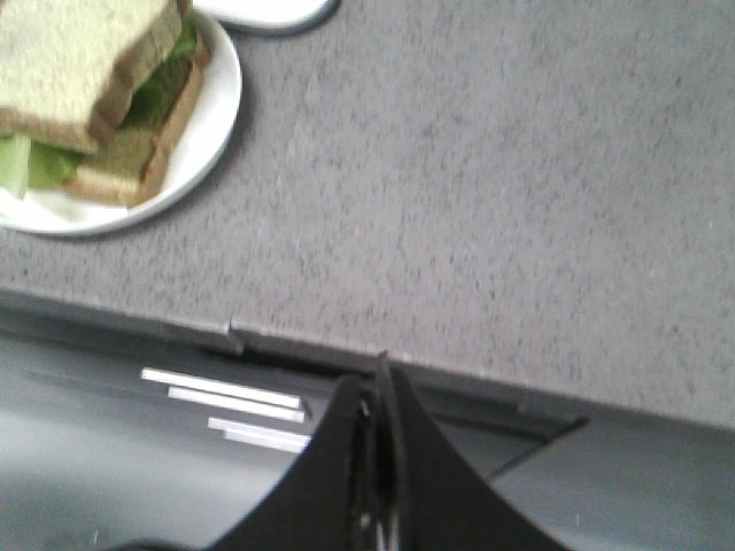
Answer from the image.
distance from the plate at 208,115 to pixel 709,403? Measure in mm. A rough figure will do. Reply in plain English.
Going straight from the plate at 208,115 to pixel 709,403 covers 321 millimetres.
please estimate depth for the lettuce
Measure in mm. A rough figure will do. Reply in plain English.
The distance between the lens and the lettuce is 297 millimetres.
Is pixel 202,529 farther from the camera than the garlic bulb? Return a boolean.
I can't find the garlic bulb in this picture.
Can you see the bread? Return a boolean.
true
